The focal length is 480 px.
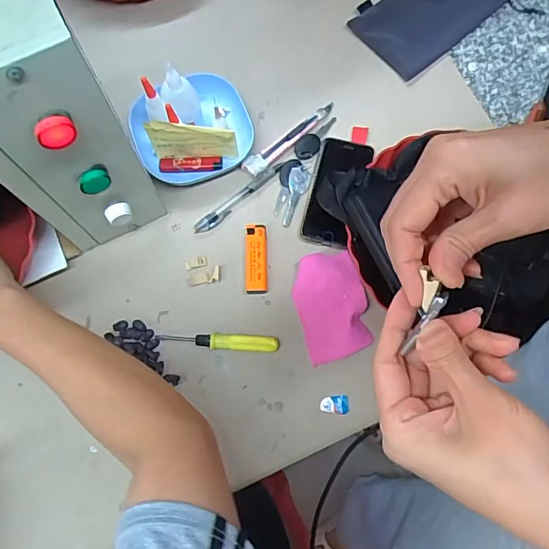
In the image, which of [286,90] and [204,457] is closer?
[204,457]

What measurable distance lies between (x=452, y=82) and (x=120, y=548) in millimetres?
650

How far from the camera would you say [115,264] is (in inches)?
21.99

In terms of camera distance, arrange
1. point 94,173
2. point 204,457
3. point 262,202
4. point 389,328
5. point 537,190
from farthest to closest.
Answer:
point 262,202 → point 94,173 → point 204,457 → point 389,328 → point 537,190

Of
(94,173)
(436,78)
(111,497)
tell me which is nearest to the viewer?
(94,173)

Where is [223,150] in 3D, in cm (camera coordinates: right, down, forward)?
(-6.1, -15.0, 57.9)

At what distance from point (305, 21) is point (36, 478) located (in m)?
0.66

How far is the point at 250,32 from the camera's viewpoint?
64.9cm

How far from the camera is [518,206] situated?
8.96 inches

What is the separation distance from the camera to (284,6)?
0.68 m

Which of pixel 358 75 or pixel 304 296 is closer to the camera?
pixel 304 296

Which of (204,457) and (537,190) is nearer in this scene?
(537,190)

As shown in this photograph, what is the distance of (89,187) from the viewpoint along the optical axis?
0.43m

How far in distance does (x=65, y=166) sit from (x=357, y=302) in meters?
0.33

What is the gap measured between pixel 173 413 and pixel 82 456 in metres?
0.20

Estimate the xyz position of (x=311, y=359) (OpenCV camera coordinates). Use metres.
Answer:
(0.040, 0.094, 0.526)

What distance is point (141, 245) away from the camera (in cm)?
56.7

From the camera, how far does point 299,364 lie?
527 millimetres

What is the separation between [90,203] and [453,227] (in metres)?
0.37

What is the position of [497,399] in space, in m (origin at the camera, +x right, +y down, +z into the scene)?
(0.103, 0.058, 0.221)

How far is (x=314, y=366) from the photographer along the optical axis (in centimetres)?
52.5

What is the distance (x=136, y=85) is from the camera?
0.65 m

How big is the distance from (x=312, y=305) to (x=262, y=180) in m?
0.17
